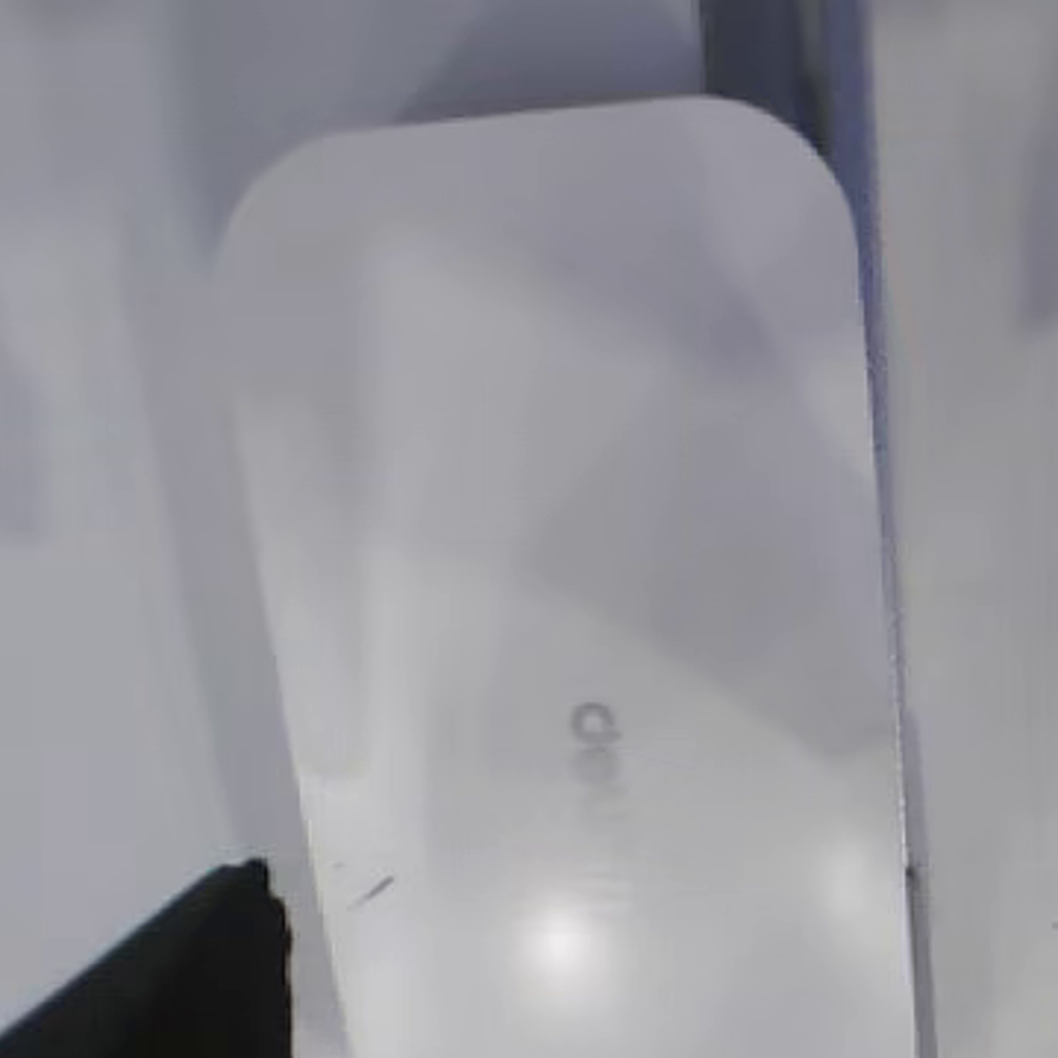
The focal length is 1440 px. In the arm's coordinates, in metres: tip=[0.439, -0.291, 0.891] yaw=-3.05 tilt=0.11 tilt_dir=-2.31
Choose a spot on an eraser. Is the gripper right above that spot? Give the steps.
Eraser: at (580, 686)
Spot straight below the gripper: (659, 781)
Gap right in the image ≈ -0.008 m
Gap up in the image ≈ 0.010 m
Image right, in the arm's axes = (cos(yaw), sin(yaw)) = (cos(-3.05), sin(-3.05)) = (-0.996, -0.091)
Image up, in the arm's axes = (-sin(yaw), cos(yaw)) = (0.091, -0.996)
Move = gap right × image right + gap up × image up = -0.008 × (-0.996, -0.091) + 0.010 × (0.091, -0.996) = (0.009, -0.009) m
Target = tip + move = (0.439, -0.291) + (0.009, -0.009) = (0.448, -0.300) m
Length of the move = √(0.009² + (-0.009)²) = 0.013 m
Lined up (within 0.02 m)? 0.013 < 0.02, so yes
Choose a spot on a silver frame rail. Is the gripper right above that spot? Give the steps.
Silver frame rail: at (774, 51)
Spot straight below the gripper: (659, 781)
Gap right in the image ≈ 0.017 m
Gap up in the image ≈ 0.073 m
Image right, in the arm's axes = (cos(yaw), sin(yaw)) = (cos(-3.05), sin(-3.05)) = (-0.996, -0.091)
Image up, in the arm's axes = (-sin(yaw), cos(yaw)) = (0.091, -0.996)
Move = gap right × image right + gap up × image up = 0.017 × (-0.996, -0.091) + 0.073 × (0.091, -0.996) = (-0.010, -0.074) m
Target = tip + move = (0.439, -0.291) + (-0.010, -0.074) = (0.429, -0.365) m
Length of the move = √((-0.010)² + (-0.074)²) = 0.075 m
Lined up (within 0.02 m)? 0.075 ≥ 0.02, so no
